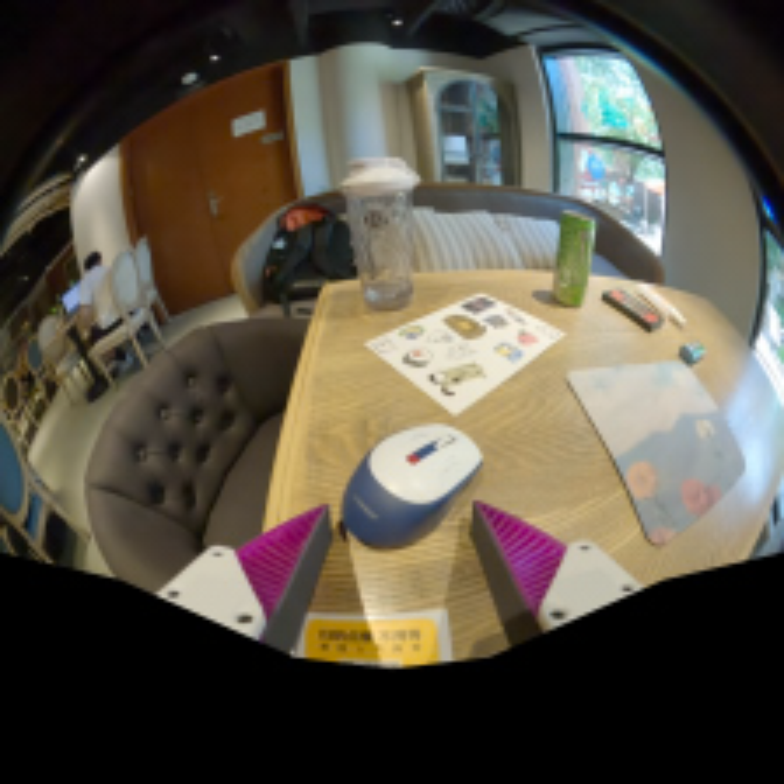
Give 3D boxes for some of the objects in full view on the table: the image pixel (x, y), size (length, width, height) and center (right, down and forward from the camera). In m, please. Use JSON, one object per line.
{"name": "blue and white mouse", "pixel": [404, 484], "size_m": [0.103, 0.061, 0.036], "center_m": [0.014, 0.065, 0.205]}

